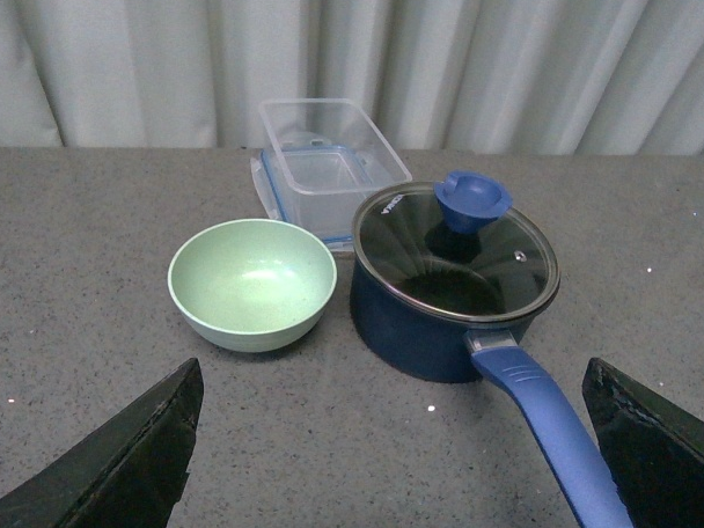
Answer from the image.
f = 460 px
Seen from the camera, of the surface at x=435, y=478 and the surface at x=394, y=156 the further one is the surface at x=394, y=156.
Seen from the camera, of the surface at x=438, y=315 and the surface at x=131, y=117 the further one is the surface at x=131, y=117.
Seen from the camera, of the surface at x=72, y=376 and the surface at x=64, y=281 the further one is the surface at x=64, y=281.
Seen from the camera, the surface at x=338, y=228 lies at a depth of 48 centimeters.
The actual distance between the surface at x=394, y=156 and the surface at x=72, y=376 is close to 37 centimeters.
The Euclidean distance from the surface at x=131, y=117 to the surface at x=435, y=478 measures 54 centimeters.
